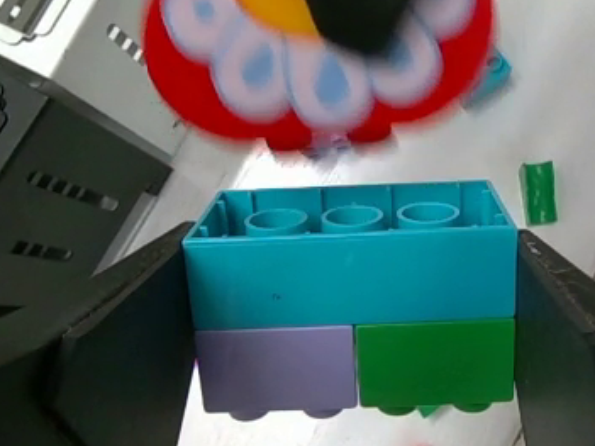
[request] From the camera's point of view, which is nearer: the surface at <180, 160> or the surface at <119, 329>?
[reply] surface at <119, 329>
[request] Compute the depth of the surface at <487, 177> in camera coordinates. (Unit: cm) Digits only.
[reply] 36.2
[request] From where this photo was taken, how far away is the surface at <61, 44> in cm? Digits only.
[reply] 27.4
